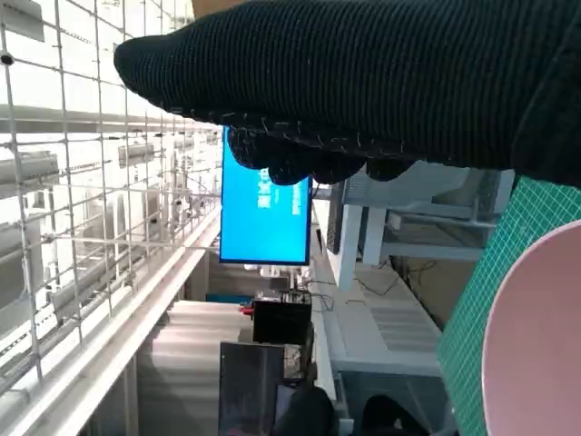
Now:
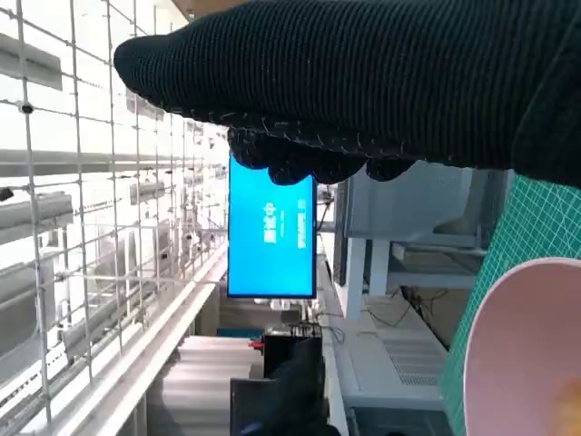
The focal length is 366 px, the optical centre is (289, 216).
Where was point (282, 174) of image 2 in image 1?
on the gripper
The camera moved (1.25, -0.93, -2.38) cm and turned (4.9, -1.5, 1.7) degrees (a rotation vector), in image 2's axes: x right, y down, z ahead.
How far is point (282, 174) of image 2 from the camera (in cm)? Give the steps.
Same point in image 1: it moves with the camera, so can't triangulate
Depth by eye ≈ 11.8 cm
